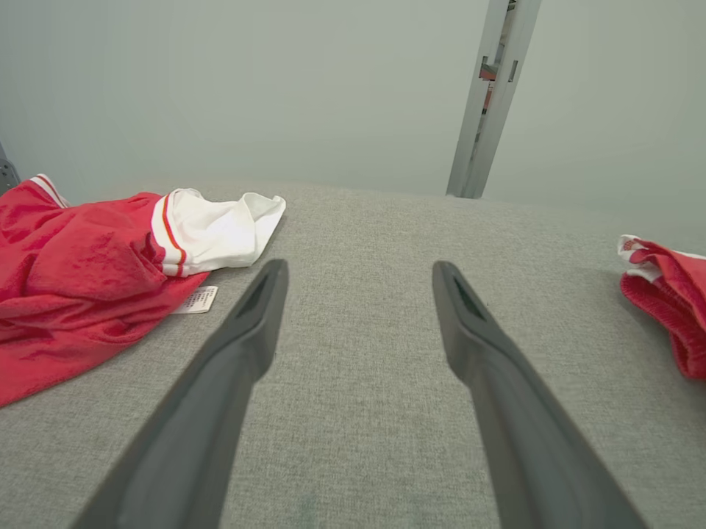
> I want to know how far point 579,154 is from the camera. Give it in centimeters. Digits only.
69.1
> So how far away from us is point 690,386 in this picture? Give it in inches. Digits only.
8.8
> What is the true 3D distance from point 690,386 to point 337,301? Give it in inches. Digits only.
9.2
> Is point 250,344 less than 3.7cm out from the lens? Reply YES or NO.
NO
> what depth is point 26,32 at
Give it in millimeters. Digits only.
593
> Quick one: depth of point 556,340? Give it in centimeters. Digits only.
24.7
